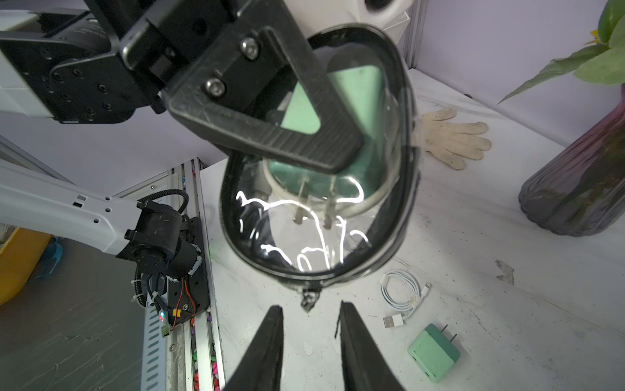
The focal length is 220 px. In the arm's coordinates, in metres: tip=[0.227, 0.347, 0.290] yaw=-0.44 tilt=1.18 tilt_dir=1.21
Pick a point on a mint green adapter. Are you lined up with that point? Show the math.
Mint green adapter: pixel (354, 87)
Going straight down, the gripper lands at: (309, 316)
Offset right in the image ≈ 0.028 m
Offset up in the image ≈ 0.058 m
Image right, in the arm's axes = (cos(yaw), sin(yaw)) = (cos(-0.44), sin(-0.44)) = (0.905, -0.426)
Image up, in the arm's axes = (-sin(yaw), cos(yaw)) = (0.426, 0.905)
Move = offset right × image right + offset up × image up = 0.028 × (0.905, -0.426) + 0.058 × (0.426, 0.905) = (0.050, 0.041) m
New position = tip + move = (0.227, 0.347) + (0.050, 0.041) = (0.277, 0.388) m
Distance to move = √(0.050² + 0.041²) = 0.065 m
Lined up (within 0.02 m)? 0.065 ≥ 0.02, so no
